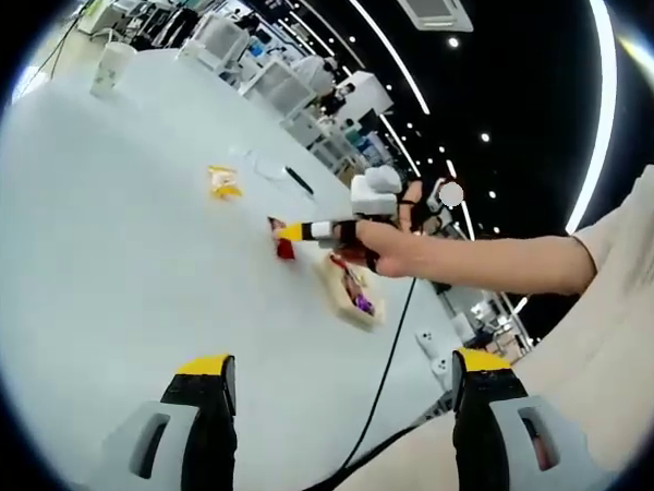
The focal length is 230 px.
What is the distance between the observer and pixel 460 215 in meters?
4.932

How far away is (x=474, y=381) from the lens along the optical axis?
67 mm

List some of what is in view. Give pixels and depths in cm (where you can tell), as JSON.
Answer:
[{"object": "container", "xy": [351, 290]}, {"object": "red packet", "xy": [282, 241], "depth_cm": 40.1}, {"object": "black cable", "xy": [385, 373]}]

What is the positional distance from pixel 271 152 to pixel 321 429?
716 mm

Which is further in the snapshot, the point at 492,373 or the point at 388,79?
the point at 388,79

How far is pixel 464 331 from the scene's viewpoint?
4271 mm

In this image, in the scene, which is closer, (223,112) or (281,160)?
(223,112)

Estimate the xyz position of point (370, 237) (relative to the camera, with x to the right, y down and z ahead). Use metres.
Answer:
(0.062, -0.012, 0.328)

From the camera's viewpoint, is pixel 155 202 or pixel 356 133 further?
pixel 356 133

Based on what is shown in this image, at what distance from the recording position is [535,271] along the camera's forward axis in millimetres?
220

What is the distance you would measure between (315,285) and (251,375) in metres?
0.232

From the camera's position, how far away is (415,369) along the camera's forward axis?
0.542m

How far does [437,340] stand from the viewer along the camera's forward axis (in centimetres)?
88.9

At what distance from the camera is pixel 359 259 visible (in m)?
0.399

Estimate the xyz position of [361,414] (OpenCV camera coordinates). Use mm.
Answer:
(48, 256, 281)

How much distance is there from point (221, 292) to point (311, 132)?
2.939 m

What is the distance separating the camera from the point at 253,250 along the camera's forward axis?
340mm

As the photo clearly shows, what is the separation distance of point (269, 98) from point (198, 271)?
1.708 m
